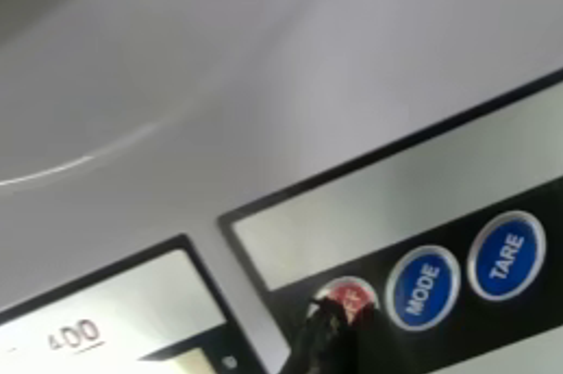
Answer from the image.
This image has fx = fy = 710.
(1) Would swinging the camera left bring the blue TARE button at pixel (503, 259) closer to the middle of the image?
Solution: no
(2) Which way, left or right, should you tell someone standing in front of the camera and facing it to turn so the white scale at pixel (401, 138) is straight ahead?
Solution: left
